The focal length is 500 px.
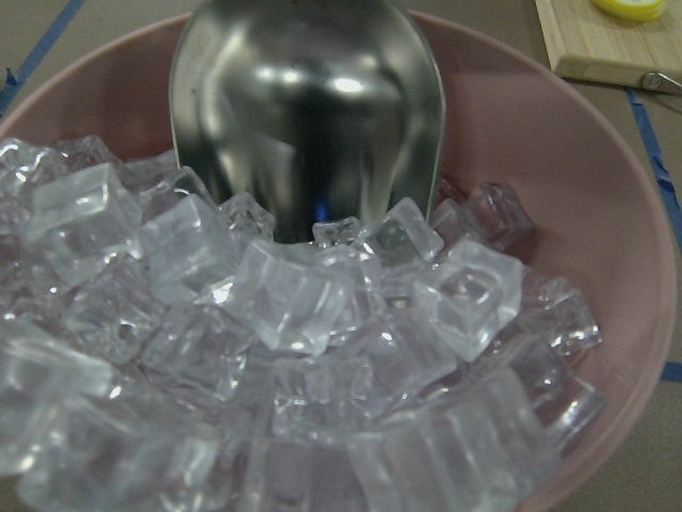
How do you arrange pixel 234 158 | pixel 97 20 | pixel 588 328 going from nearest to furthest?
pixel 588 328, pixel 234 158, pixel 97 20

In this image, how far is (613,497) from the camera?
0.20m

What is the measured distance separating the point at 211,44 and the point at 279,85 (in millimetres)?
29

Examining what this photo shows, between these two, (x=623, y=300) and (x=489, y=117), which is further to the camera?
(x=489, y=117)

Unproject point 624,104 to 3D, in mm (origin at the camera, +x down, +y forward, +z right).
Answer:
(-107, 341, 196)

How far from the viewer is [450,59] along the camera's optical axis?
20.4 cm

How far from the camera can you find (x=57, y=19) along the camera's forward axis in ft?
1.09

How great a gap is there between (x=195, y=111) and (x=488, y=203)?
4.68 inches

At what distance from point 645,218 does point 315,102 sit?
118 mm

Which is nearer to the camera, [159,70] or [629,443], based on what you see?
[159,70]

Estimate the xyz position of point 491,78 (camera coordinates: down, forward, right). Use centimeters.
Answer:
(-7.3, 20.0, 6.1)

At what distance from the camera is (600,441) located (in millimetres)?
126

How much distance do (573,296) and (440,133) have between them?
2.99 inches

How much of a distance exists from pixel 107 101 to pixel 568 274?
0.19 m

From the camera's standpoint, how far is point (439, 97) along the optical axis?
185 mm

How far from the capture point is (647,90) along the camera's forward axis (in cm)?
35.2

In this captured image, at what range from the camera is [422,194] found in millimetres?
194

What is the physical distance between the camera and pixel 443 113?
18.7 centimetres

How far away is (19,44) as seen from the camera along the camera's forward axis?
31.5 cm

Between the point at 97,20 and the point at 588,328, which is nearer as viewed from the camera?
the point at 588,328

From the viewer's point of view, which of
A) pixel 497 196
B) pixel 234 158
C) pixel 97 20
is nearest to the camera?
pixel 234 158

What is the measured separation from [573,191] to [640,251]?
0.124 ft

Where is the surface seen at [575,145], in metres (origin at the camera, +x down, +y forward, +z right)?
(-0.043, 0.187, 0.088)
